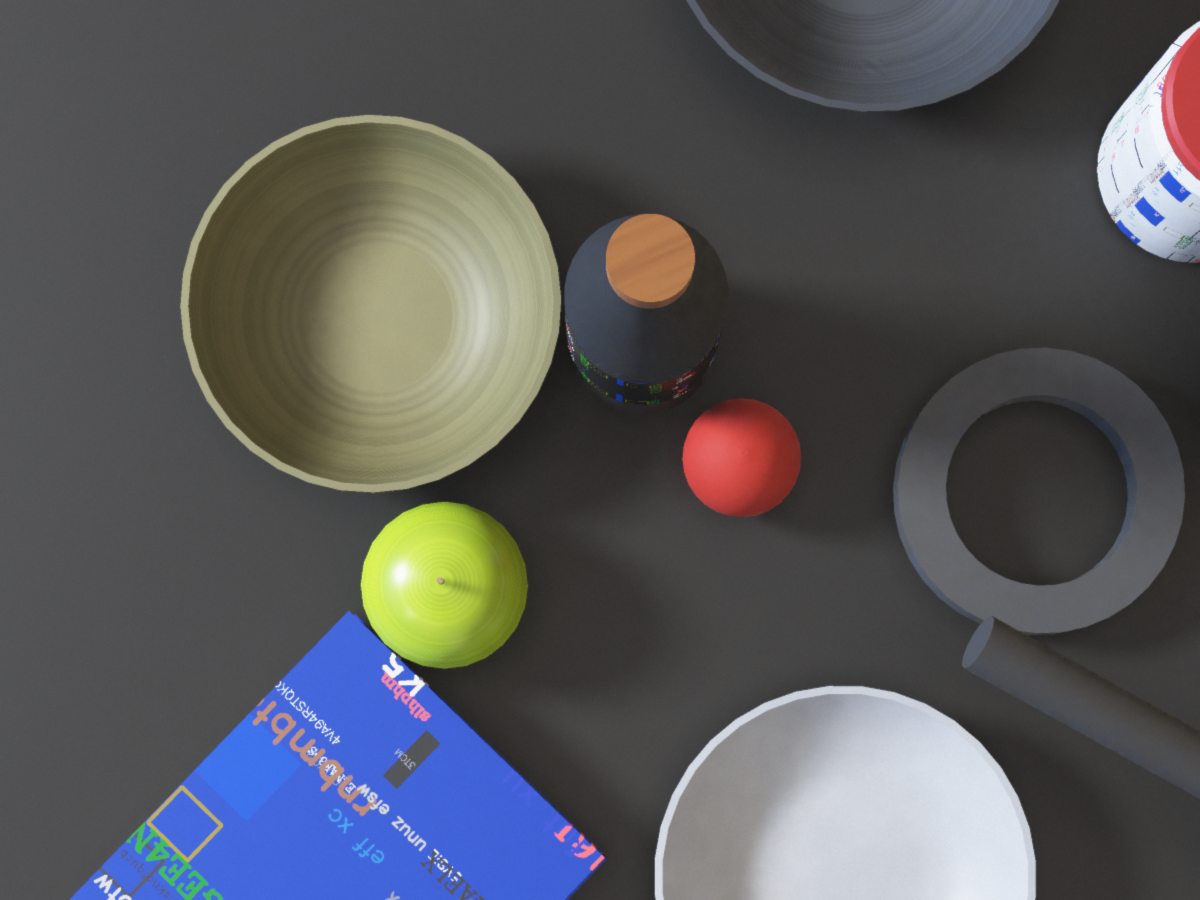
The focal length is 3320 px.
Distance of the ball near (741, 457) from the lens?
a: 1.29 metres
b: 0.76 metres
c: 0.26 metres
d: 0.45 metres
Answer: a
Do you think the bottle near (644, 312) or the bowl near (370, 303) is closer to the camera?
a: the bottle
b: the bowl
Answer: a
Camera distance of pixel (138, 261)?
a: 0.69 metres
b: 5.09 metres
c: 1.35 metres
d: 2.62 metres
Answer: c
